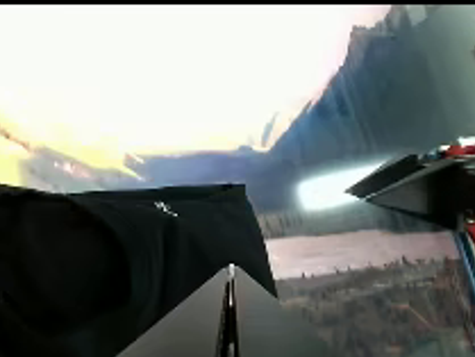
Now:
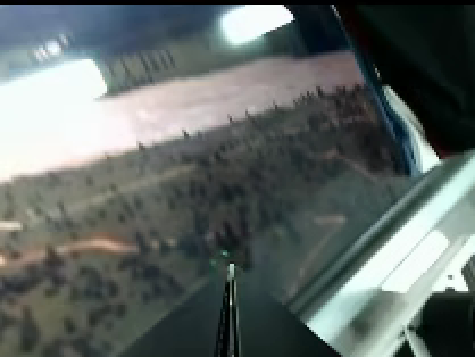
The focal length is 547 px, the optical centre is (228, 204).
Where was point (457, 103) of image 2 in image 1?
out of view
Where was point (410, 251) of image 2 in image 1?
out of view
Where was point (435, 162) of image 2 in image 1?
out of view
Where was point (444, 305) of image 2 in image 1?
out of view
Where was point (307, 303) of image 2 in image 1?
out of view
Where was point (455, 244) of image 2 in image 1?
out of view
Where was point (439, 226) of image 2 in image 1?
out of view
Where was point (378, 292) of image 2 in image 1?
out of view
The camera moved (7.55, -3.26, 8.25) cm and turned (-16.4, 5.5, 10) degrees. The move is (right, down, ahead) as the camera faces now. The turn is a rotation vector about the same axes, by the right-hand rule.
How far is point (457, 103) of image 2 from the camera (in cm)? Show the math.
Same point in image 1: out of view, so can't triangulate
Depth ≈ 77.2 cm
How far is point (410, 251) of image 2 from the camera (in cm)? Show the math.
Same point in image 1: out of view, so can't triangulate
Depth ≈ 78.0 cm
